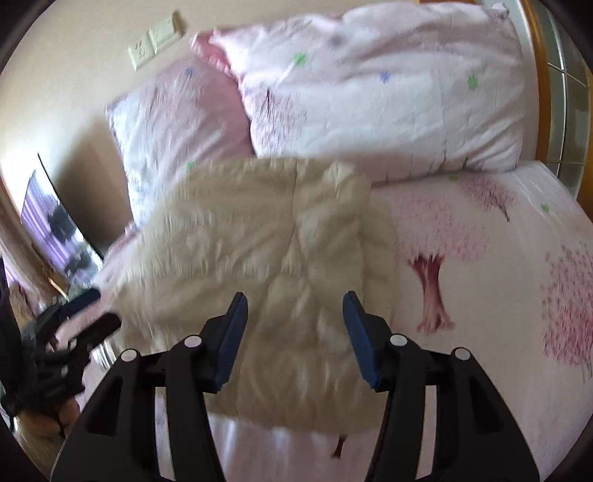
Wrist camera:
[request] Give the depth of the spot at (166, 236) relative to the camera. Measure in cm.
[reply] 16.7
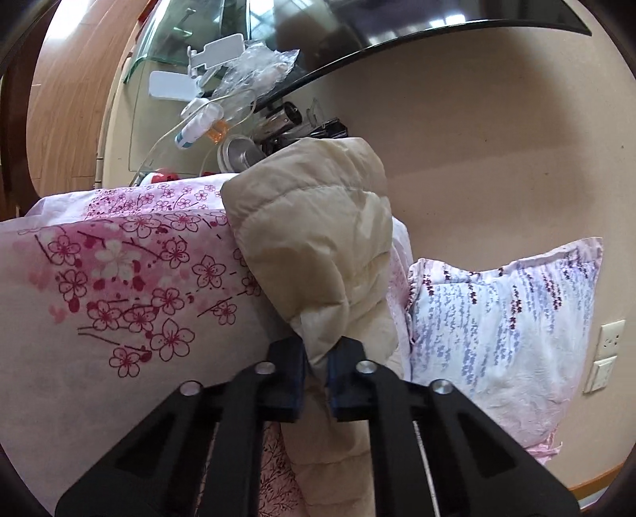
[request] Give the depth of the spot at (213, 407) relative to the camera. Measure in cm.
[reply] 6.5
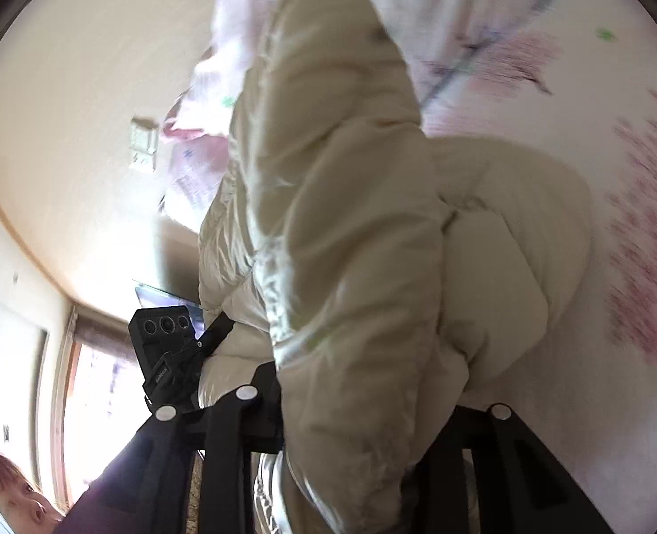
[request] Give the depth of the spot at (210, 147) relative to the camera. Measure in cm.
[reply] 51.3
